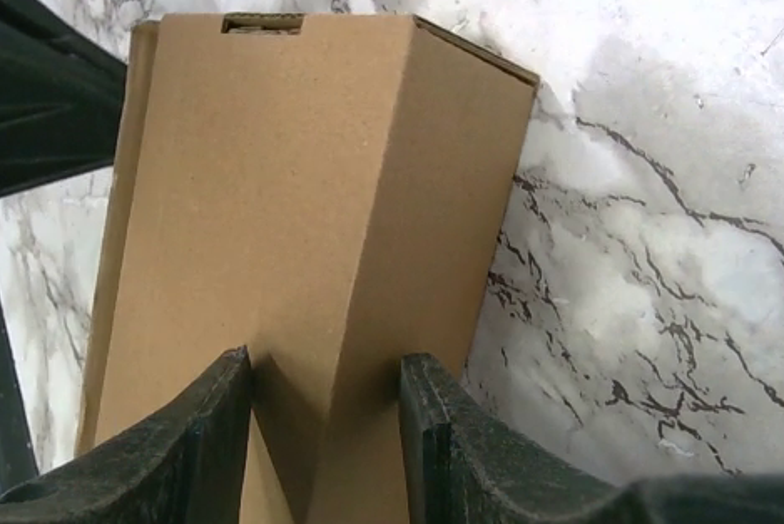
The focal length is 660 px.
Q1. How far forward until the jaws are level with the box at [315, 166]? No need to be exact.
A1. 1in

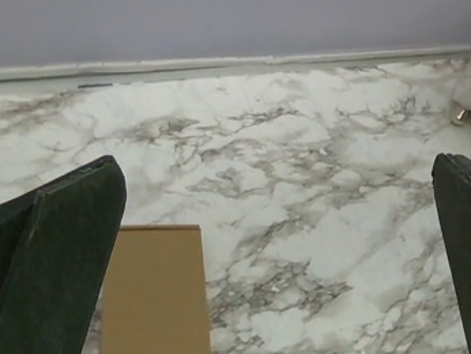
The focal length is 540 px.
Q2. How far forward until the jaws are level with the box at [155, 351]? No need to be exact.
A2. 2in

